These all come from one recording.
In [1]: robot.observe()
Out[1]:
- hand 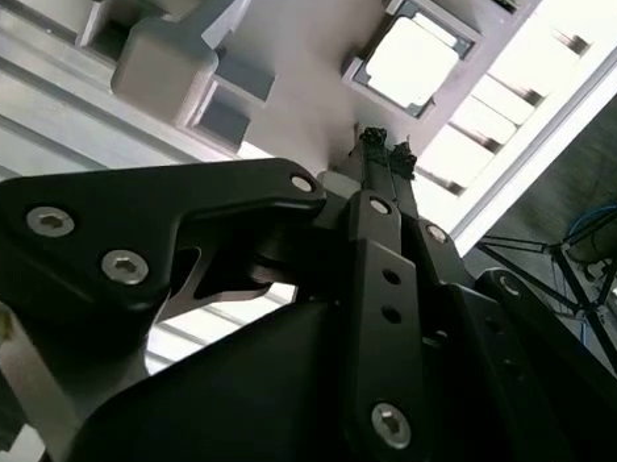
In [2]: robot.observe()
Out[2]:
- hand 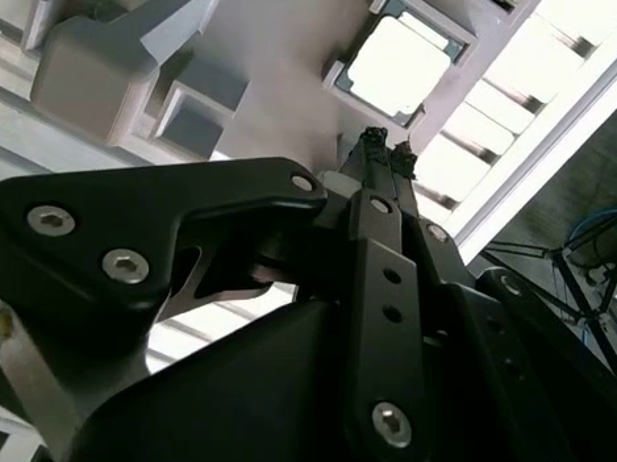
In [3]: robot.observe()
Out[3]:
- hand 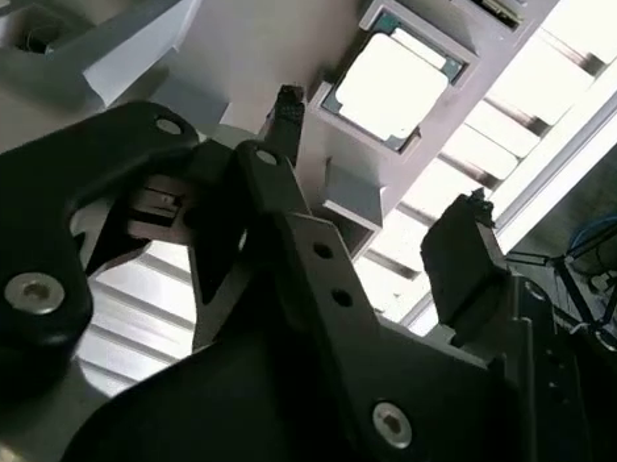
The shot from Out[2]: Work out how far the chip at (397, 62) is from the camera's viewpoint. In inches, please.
10.3 inches
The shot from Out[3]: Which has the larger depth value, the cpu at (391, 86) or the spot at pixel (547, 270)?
the spot at pixel (547, 270)
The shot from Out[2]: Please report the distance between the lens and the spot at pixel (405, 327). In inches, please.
3.3 inches
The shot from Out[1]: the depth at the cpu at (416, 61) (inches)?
11.5 inches
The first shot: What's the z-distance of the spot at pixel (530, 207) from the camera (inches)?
53.5 inches
